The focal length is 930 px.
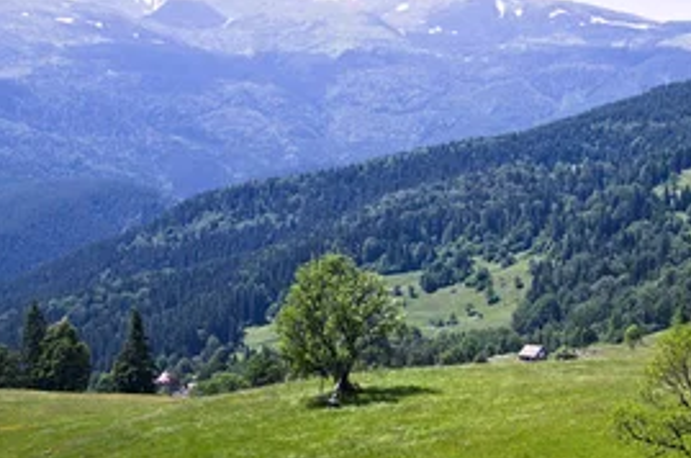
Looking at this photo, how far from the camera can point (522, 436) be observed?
72652mm

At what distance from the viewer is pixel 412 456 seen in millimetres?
71299

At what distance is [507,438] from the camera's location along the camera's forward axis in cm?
7260

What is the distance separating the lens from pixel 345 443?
252 feet
